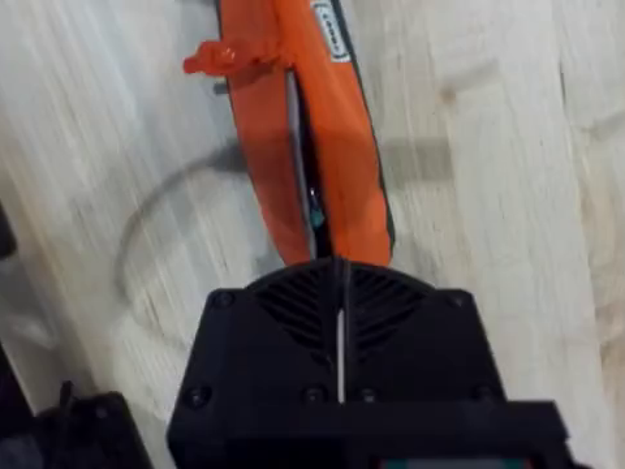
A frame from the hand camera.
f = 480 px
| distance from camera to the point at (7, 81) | 0.32 m |
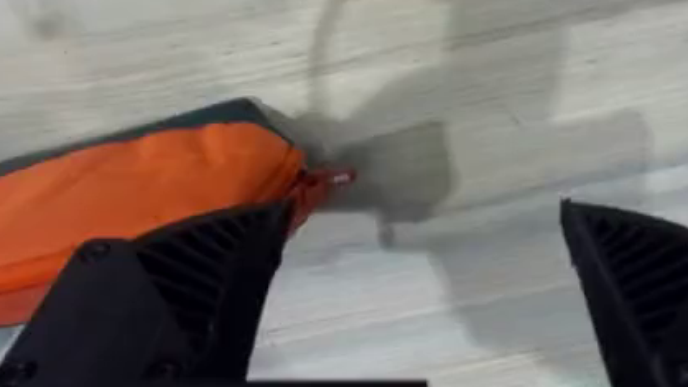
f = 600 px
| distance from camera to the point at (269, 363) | 0.37 m |
